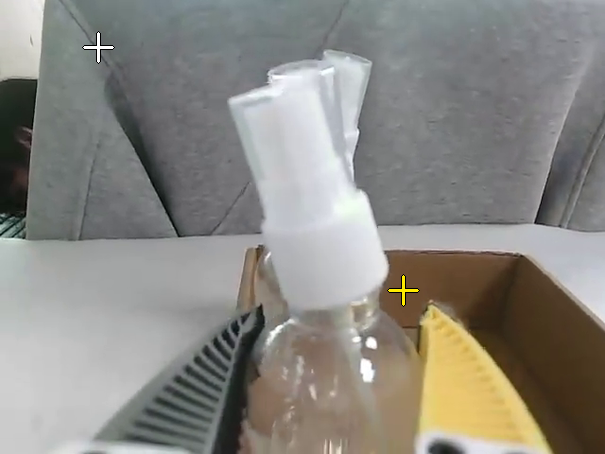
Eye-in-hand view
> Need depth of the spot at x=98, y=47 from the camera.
~27 centimetres.
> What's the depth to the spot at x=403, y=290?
~24 centimetres.
